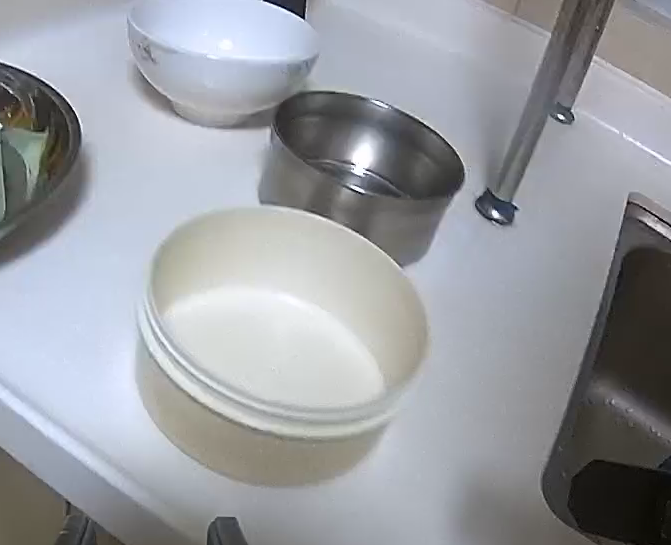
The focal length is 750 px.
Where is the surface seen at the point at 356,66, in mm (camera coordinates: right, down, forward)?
(24, -181, 640)

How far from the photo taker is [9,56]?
495 millimetres

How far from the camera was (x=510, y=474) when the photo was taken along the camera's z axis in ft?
1.079

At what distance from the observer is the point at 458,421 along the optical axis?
34.4cm

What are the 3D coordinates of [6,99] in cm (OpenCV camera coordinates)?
(-18.9, -10.7, 39.8)

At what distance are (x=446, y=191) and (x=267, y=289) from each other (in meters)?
0.132

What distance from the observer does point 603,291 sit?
0.478 m

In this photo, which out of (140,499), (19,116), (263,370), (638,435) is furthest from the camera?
(638,435)

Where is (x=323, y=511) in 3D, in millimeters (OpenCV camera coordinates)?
(-3, 94, 282)

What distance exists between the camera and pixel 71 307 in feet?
1.067

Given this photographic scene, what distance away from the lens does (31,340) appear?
11.91 inches

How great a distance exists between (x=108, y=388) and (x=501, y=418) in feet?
0.620

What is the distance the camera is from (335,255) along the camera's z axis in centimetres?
34.6

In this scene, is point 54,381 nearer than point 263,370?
Yes

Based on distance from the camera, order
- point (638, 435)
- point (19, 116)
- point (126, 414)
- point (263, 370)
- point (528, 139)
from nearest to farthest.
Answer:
point (126, 414) < point (263, 370) < point (19, 116) < point (528, 139) < point (638, 435)

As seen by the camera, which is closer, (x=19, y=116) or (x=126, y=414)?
(x=126, y=414)

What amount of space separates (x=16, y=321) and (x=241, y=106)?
216mm

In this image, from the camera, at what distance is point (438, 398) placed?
13.83 inches

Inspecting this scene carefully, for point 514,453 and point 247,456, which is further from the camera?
point 514,453

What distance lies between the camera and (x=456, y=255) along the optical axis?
17.72 inches

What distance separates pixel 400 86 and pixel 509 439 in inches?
14.60

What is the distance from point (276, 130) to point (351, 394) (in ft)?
0.495

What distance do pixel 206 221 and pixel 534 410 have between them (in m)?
0.189
